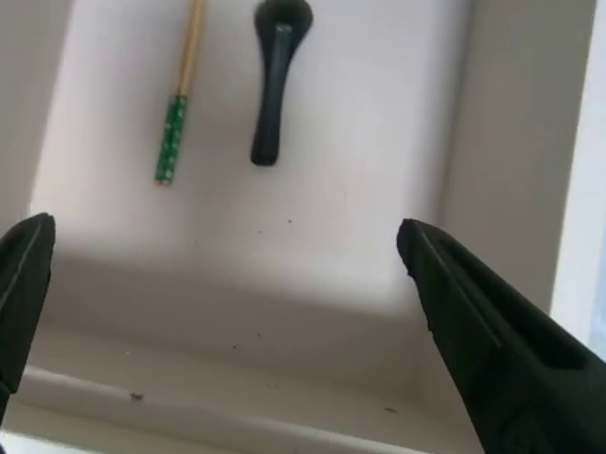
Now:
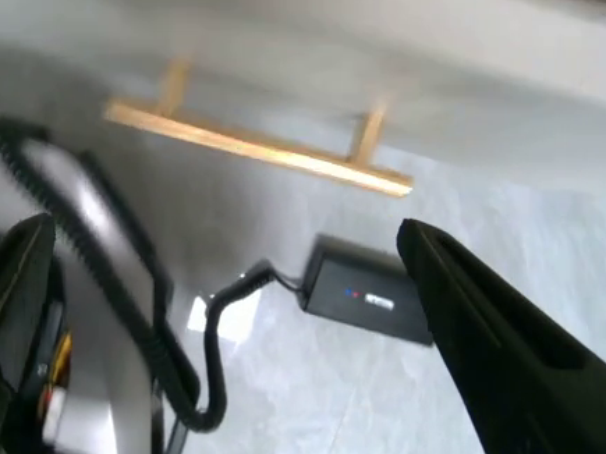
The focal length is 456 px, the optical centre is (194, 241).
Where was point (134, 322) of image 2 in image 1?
out of view
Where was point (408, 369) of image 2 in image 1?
out of view
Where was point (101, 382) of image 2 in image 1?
out of view
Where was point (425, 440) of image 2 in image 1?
out of view
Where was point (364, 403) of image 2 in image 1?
out of view
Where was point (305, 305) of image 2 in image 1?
out of view
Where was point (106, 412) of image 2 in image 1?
out of view
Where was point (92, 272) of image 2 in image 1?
out of view
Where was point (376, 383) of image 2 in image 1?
out of view
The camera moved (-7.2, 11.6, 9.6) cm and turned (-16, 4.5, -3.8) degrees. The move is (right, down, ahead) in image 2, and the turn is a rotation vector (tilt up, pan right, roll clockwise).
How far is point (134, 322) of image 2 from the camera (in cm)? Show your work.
Same point in image 1: out of view, so can't triangulate
Estimated depth ≈ 44.5 cm
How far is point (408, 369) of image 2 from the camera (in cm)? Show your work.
Same point in image 1: out of view, so can't triangulate
Estimated depth ≈ 76.1 cm
